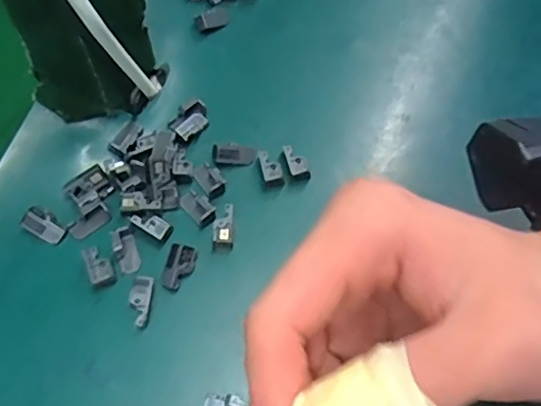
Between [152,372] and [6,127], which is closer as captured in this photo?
[152,372]

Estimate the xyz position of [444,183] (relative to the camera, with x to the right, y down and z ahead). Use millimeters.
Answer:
(92, -10, 308)

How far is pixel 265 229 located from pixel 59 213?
0.11 metres

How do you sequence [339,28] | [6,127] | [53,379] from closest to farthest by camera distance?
1. [53,379]
2. [6,127]
3. [339,28]

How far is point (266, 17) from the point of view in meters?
0.37

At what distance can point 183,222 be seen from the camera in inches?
11.55

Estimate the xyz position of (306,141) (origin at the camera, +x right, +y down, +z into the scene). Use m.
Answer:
(0.020, -0.034, 0.317)

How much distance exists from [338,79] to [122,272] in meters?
0.17

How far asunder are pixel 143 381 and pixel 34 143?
0.457 feet

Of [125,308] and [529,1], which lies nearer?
[125,308]

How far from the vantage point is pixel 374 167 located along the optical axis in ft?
1.02

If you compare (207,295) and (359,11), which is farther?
(359,11)

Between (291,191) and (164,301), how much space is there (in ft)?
0.29

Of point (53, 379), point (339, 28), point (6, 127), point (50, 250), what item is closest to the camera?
point (53, 379)

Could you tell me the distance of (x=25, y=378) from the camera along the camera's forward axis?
25.3 centimetres

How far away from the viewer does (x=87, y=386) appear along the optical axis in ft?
0.83

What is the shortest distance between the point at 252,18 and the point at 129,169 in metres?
0.13

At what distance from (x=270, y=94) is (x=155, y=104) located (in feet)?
0.22

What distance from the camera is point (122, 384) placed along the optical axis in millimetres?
255

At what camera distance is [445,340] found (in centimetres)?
14.9

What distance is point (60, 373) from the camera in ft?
0.84

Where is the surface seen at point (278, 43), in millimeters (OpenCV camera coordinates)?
(5, -99, 354)

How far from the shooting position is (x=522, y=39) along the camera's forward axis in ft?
1.21
